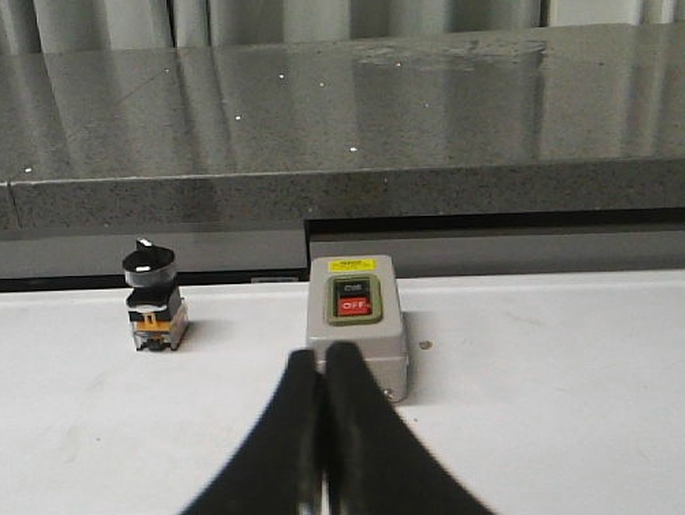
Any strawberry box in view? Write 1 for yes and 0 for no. 0
Locate the grey button box and estimate the distance from the camera (mm). Not visible? Then just say missing. (354, 318), 399 millimeters
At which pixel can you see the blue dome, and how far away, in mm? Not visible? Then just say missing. missing
